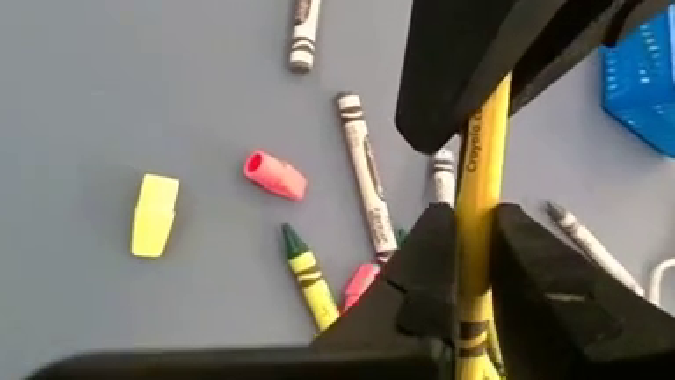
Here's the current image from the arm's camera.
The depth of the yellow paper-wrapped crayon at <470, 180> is 10.2 centimeters.
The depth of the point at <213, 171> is 20.5 centimeters.
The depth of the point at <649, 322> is 6.0 centimeters.
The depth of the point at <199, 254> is 19.6 centimeters.
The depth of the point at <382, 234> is 23.0 centimeters.
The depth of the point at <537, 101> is 31.8 centimeters.
